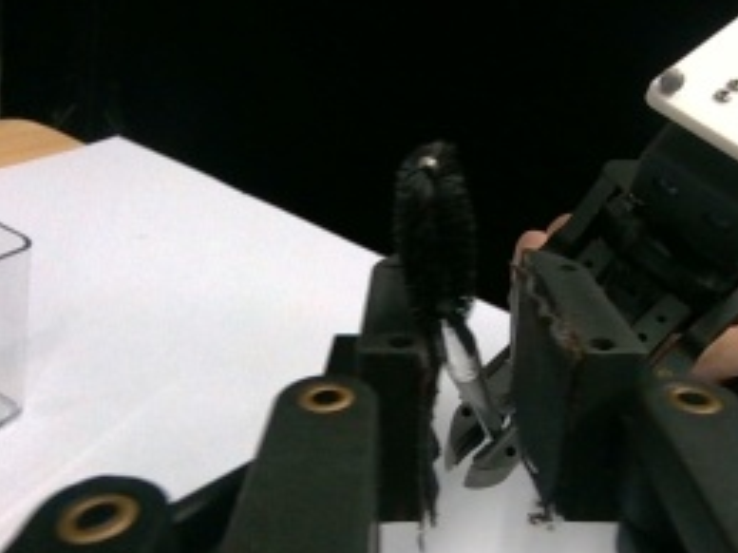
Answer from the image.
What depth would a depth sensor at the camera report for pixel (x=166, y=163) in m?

Somewhere near 0.538 metres.

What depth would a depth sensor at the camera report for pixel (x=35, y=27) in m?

Somewhere near 1.297 metres.

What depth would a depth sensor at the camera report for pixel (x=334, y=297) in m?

Somewhere near 0.439 metres.

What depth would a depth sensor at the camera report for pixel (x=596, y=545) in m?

Somewhere near 0.309 metres.

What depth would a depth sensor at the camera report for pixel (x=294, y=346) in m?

Somewhere near 0.378 metres.

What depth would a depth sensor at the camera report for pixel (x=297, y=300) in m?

Somewhere near 0.421 metres.

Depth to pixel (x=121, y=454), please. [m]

Close to 0.278 metres.

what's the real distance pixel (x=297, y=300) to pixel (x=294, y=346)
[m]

Roughly 0.050 metres in a straight line.

